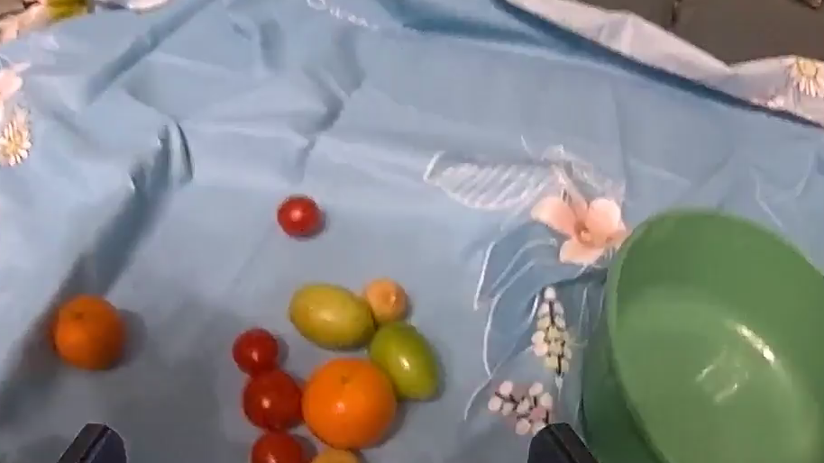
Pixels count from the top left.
Would the horizontal pixel coordinate of the centre be larger than that of the green bowl at x=736, y=392?
no
Which half of the frame is the better place to drop a tool that must not touch the part of the green bowl at x=736, y=392, right or left?
left
